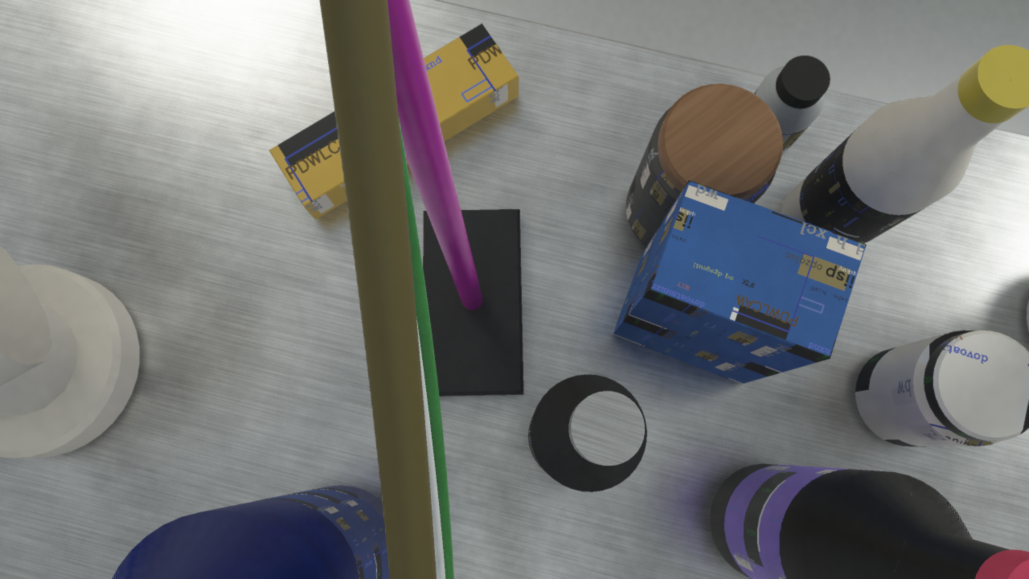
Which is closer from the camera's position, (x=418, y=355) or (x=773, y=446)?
(x=418, y=355)

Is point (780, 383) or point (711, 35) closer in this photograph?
point (780, 383)

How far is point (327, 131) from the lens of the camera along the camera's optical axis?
22.46 inches

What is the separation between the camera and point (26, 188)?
0.600m

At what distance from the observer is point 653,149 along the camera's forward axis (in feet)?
1.565

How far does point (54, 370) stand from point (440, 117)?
295 mm

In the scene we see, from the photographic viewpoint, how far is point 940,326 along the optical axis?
22.73 inches

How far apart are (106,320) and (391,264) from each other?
17.20 inches

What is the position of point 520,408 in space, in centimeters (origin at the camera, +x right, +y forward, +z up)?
(0.4, 56.8, -8.2)

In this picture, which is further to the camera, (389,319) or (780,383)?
(780,383)

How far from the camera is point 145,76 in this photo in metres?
0.616

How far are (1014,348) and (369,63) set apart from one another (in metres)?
0.439

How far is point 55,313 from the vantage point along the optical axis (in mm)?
541

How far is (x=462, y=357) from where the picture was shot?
56.0 centimetres

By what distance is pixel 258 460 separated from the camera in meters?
0.563

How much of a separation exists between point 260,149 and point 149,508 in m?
0.260

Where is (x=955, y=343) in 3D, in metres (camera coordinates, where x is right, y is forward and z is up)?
(0.247, 0.465, -0.030)
